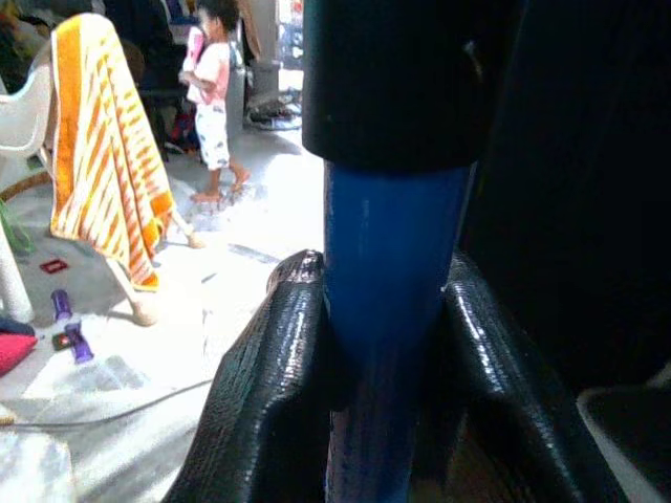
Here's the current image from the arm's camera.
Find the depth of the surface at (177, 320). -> 1307mm
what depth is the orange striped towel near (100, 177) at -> 1210mm
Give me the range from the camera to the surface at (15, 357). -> 1091mm
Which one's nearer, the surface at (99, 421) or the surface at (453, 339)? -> the surface at (453, 339)
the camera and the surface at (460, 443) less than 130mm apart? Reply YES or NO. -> YES
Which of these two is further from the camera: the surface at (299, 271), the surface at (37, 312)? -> the surface at (37, 312)
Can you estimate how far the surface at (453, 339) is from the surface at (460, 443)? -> 14mm
